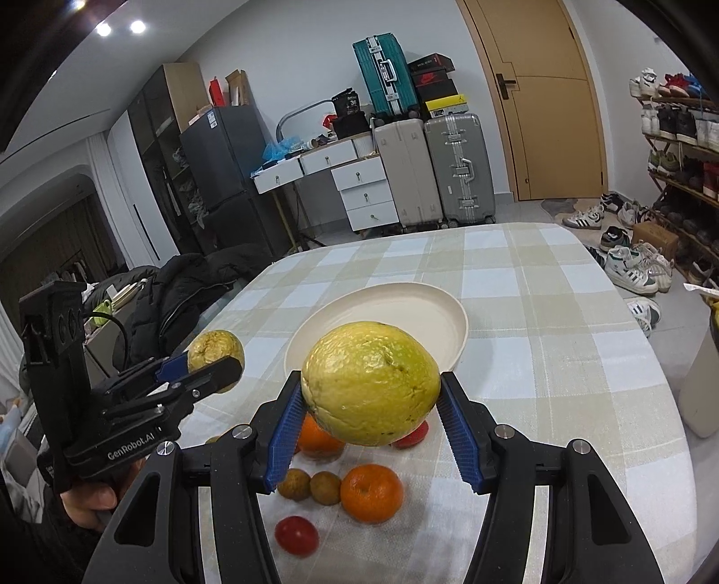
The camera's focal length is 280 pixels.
- At what distance from the camera does the surface at (170,304) appear (m)?
= 0.77
- please estimate depth for the surface at (346,210)
(in m)
= 2.30
- Camera distance of the surface at (364,532) (m)?
= 0.17
